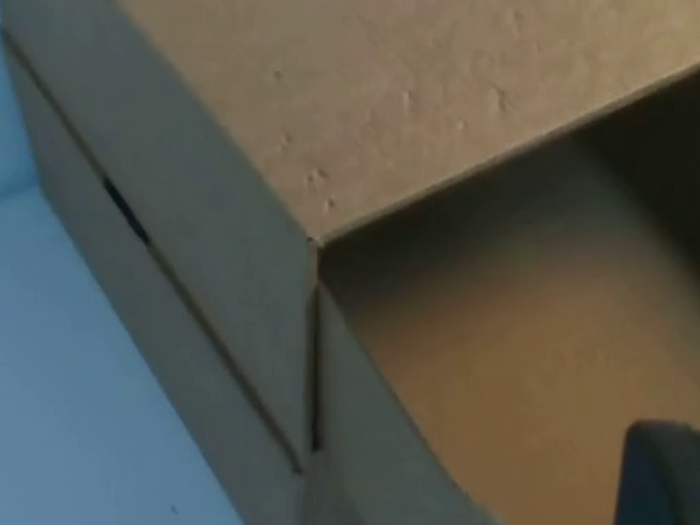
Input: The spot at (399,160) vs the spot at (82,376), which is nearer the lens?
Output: The spot at (399,160)
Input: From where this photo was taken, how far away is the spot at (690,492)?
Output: 9.7 cm
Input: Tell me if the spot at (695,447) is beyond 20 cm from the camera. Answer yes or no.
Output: No
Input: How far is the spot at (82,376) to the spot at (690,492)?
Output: 37.7 cm
